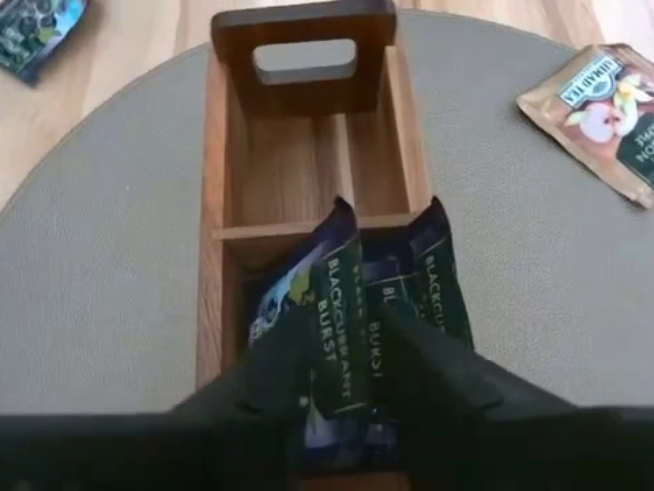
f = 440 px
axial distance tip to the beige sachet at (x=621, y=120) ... 11.9 cm
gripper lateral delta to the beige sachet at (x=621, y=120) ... 13.9 cm right
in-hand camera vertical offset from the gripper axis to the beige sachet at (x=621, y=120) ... 4.0 cm up
